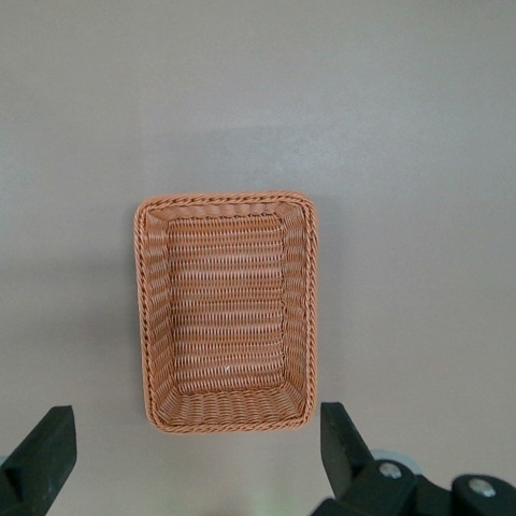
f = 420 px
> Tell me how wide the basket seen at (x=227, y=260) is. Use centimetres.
roughly 24.7 centimetres
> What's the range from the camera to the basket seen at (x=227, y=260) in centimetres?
Looks like 62.3 centimetres.
